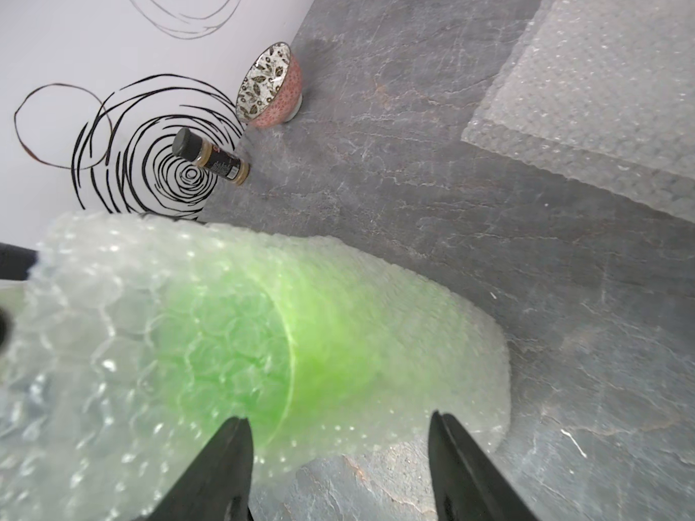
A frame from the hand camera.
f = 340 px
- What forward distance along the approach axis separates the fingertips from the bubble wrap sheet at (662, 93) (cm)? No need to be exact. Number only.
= 17
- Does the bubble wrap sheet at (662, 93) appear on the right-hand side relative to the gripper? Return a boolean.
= True
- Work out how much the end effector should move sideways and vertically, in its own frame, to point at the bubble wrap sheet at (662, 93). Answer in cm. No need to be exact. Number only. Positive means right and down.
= [20, -7]
